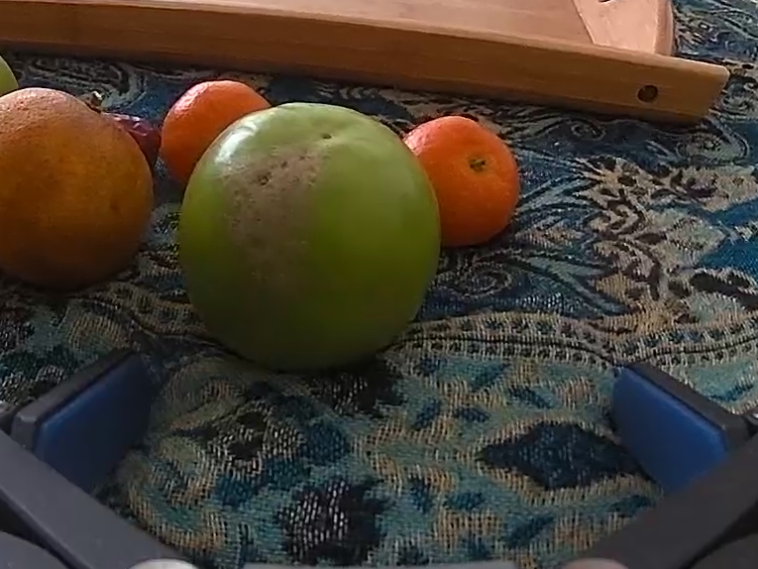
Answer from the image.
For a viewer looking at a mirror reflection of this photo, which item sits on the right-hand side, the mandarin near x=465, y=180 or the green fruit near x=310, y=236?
the green fruit
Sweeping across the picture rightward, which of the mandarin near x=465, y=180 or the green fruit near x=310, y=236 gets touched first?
the green fruit
